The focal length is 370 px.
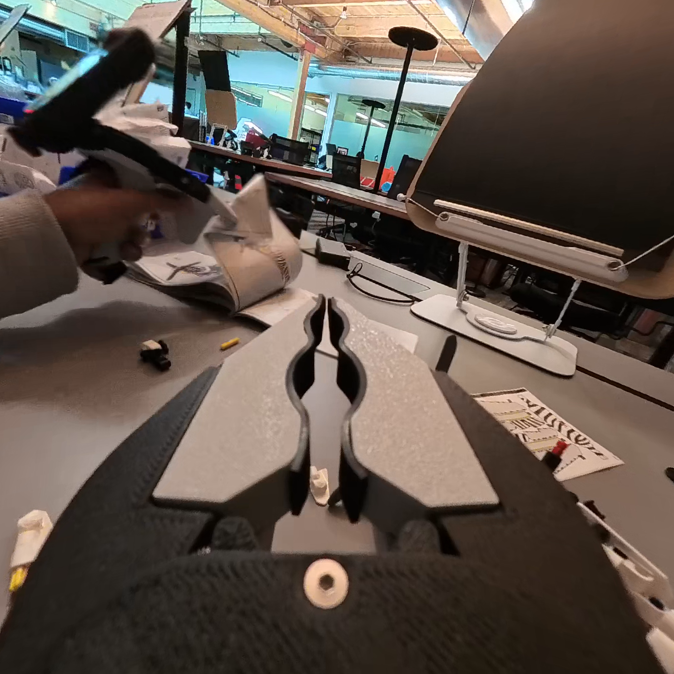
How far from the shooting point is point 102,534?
5.9 cm

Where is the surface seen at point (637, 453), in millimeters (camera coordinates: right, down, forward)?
(269, 104, 336)

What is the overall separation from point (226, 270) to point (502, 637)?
0.374 m

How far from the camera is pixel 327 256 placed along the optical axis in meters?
0.681

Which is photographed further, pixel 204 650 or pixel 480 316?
pixel 480 316

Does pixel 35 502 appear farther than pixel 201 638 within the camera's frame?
Yes

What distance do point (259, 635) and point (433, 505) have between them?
3.3 centimetres

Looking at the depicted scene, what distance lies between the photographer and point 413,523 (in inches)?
2.43

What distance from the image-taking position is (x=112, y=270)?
0.326 meters

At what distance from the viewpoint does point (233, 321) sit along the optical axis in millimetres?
383

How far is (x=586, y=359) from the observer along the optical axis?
533mm

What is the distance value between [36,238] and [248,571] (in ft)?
0.945

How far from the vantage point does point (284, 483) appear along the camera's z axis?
69mm

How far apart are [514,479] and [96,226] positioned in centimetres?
32.4

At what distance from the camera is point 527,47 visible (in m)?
0.492

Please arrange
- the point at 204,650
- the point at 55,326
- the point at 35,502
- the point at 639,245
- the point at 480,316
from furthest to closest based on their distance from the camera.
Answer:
the point at 480,316
the point at 639,245
the point at 55,326
the point at 35,502
the point at 204,650

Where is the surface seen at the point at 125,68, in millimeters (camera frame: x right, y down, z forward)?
(-163, -207, 274)

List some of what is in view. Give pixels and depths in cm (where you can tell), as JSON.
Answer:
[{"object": "long white lego assembly", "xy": [666, 631], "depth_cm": 13.3}, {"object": "tiny yellow peg", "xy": [230, 343]}, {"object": "white stand", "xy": [501, 329], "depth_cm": 53.0}, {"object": "printed sticker sheet", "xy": [548, 428], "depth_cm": 33.9}]
